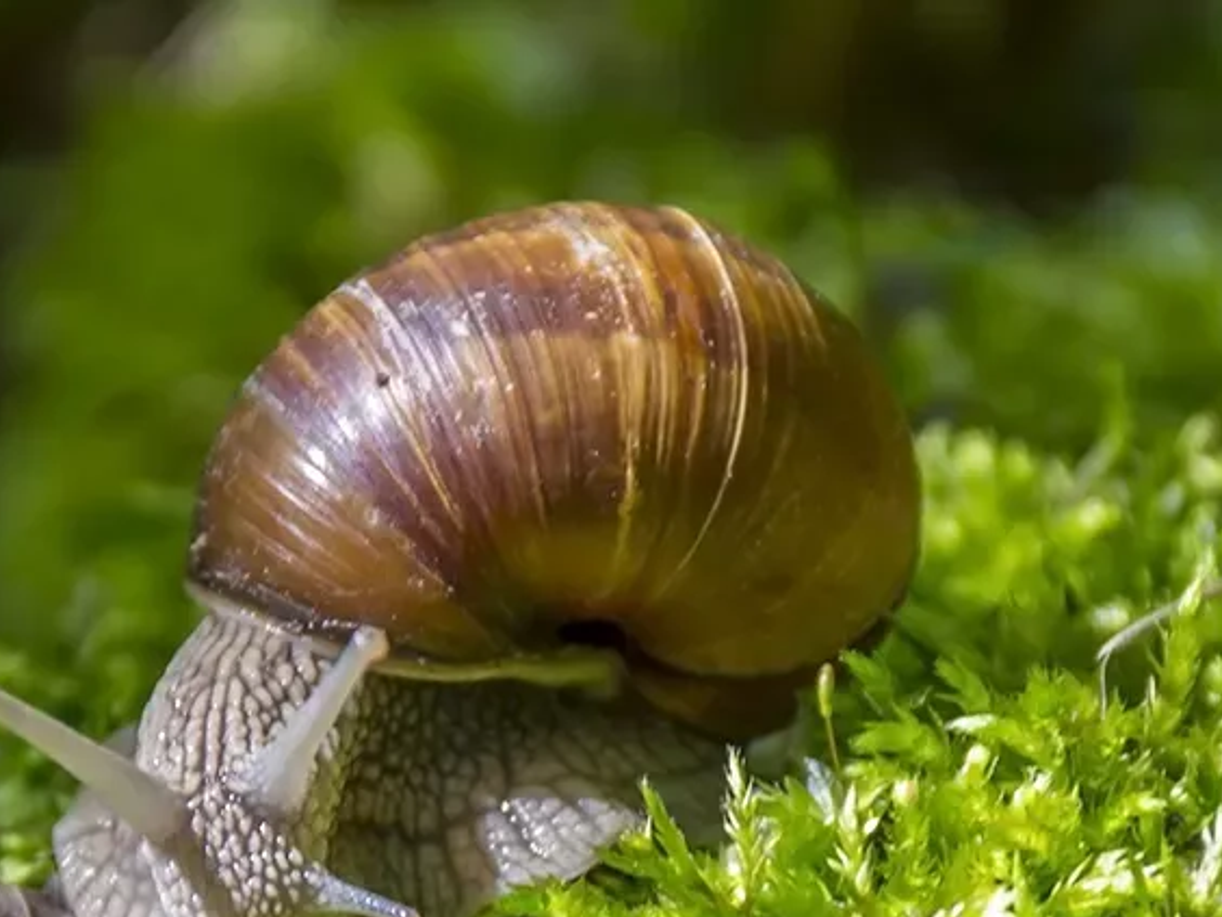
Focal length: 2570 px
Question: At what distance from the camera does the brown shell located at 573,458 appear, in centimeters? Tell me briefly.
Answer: It's about 13.8 cm away.

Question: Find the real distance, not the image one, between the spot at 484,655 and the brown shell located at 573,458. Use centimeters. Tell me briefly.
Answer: About 1.4 cm.

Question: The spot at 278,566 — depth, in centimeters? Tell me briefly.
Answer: 14.2 cm from the camera.

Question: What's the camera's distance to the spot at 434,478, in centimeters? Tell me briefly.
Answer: 13.8 cm or so.

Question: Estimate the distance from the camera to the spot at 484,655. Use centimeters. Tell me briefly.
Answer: 14.5 cm or so.

